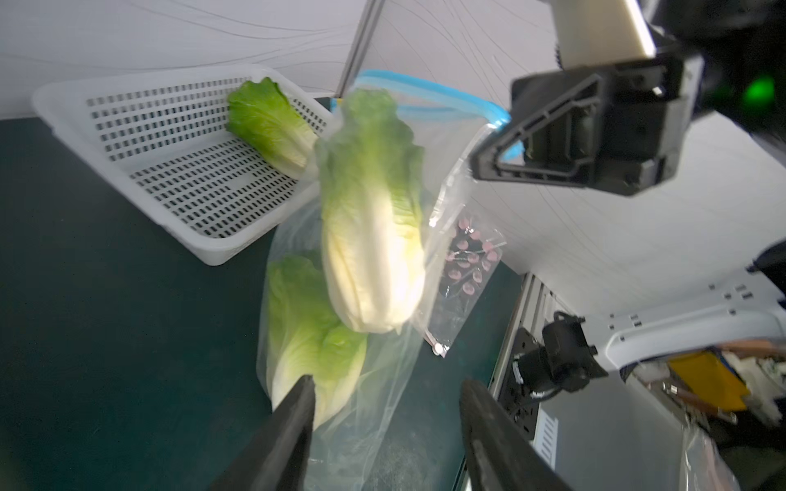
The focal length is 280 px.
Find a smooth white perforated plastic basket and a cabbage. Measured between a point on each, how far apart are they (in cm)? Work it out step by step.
Smooth white perforated plastic basket: at (143, 125), depth ≈ 38.3 cm
Cabbage: at (266, 121), depth ≈ 45.5 cm
Offset across the image ≈ 14.3 cm
Depth offset = 45.5 - 38.3 = 7.2 cm
Distance = sqrt(offset across the image^2 + depth offset^2) = sqrt(14.3^2 + 7.2^2) = 16.0 cm
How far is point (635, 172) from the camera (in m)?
0.154
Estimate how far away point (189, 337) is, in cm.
31.3
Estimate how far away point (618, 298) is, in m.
0.661
